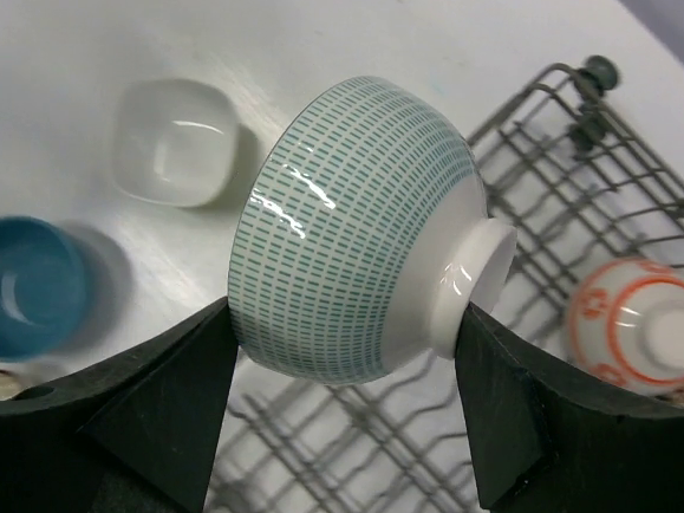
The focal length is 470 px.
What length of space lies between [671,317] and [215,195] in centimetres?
37.0

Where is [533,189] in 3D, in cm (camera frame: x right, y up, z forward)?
(16.6, 5.8, 39.5)

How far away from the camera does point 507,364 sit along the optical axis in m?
0.091

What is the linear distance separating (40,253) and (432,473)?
15.16 inches

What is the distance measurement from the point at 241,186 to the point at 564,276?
290 mm

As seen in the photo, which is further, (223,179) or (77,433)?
(223,179)

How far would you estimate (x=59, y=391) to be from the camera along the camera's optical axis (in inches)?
3.08

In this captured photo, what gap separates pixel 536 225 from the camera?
39.3 cm

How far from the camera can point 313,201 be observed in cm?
12.1

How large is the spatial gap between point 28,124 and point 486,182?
1.356 ft

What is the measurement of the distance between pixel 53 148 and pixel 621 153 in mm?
499

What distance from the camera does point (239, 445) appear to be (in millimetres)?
398

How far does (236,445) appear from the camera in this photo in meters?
0.398

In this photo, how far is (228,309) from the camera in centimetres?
13.9

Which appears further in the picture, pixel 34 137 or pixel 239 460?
pixel 34 137

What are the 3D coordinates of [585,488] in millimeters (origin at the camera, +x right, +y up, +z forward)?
(33, -31, 61)

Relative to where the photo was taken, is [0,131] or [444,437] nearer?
[444,437]

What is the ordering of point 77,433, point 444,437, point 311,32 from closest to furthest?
point 77,433 → point 444,437 → point 311,32

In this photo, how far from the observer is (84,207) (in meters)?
0.420

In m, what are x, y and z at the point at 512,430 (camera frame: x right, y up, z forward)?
(0.033, -0.034, 0.089)

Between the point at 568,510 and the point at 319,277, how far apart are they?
76 millimetres

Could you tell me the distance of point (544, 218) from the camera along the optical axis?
15.48 inches

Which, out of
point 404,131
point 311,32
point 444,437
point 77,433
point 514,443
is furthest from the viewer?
point 311,32
